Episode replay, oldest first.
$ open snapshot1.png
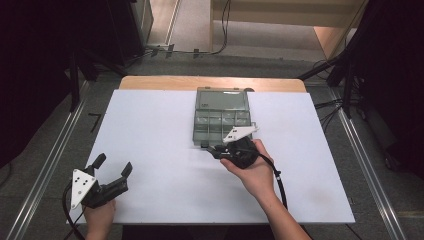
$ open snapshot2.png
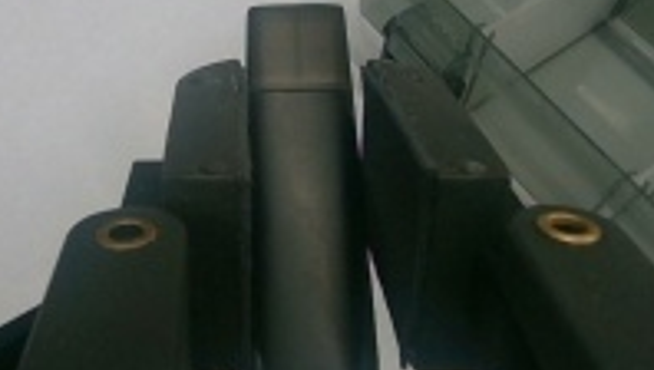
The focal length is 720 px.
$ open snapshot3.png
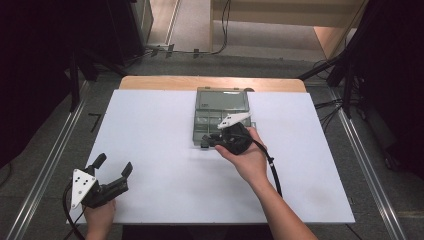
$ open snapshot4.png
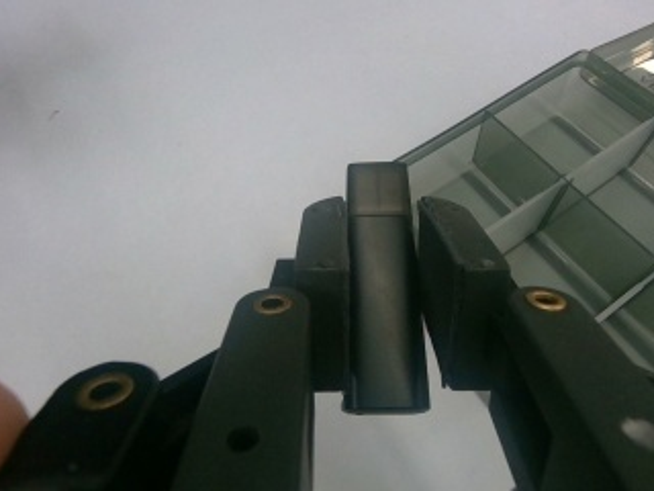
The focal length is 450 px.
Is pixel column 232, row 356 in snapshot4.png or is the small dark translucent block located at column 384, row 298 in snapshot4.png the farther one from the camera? the small dark translucent block located at column 384, row 298 in snapshot4.png
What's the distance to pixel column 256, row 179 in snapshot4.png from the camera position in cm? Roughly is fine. around 24 cm
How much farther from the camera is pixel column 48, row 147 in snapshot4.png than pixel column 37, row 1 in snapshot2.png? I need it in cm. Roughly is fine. 4 cm
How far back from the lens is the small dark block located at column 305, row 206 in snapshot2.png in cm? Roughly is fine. around 10 cm
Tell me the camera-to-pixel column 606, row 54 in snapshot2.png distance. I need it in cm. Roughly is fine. around 22 cm
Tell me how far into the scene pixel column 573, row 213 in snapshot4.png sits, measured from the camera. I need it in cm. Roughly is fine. around 18 cm
